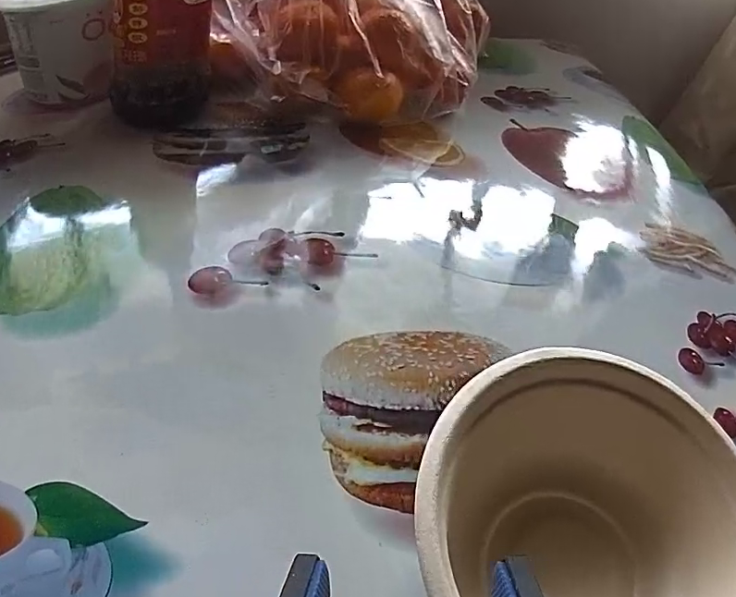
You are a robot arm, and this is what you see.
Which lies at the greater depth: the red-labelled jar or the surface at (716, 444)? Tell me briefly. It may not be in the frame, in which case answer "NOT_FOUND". Probably the red-labelled jar.
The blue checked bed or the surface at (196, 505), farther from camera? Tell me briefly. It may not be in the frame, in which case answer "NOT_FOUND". NOT_FOUND
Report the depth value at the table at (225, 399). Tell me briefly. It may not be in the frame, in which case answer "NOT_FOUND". I'd estimate 0.20 m.
